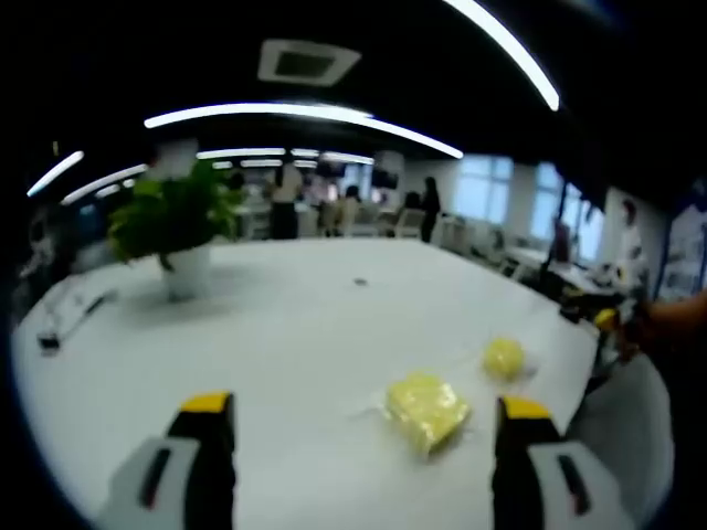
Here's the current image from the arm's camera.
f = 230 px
(1) If you measured from the camera, how much farther would the spot at pixel (187, 340) be than the spot at pixel (397, 432)?
A: 77 millimeters
B: 53 millimeters
Solution: A
(2) Quick one: depth of the spot at pixel (412, 402)?
A: 355 millimeters
B: 229 millimeters
Solution: B
(3) Check: the spot at pixel (418, 377) nearer than 140 millimeters to camera?
A: No
B: Yes
Solution: A
